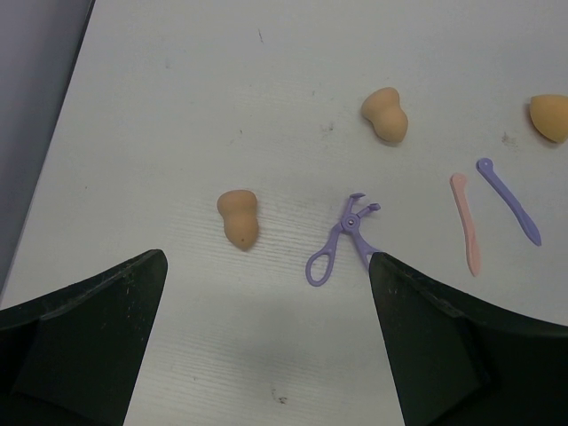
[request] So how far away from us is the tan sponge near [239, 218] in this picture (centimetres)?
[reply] From where the picture was taken, the tan sponge near [239, 218] is about 32.0 centimetres away.
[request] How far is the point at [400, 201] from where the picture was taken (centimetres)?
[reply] Relative to the camera, the point at [400, 201] sits at a depth of 35.5 centimetres.
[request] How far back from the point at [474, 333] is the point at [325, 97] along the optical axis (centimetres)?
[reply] The additional distance from the camera to the point at [325, 97], beyond the point at [474, 333], is 30.3 centimetres.
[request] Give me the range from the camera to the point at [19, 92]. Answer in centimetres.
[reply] The point at [19, 92] lies at roughly 35.7 centimetres from the camera.
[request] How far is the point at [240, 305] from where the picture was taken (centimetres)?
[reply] The image puts the point at [240, 305] at a depth of 33.5 centimetres.
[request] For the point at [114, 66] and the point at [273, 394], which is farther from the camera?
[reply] Out of the point at [114, 66] and the point at [273, 394], the one further from the camera is the point at [114, 66].
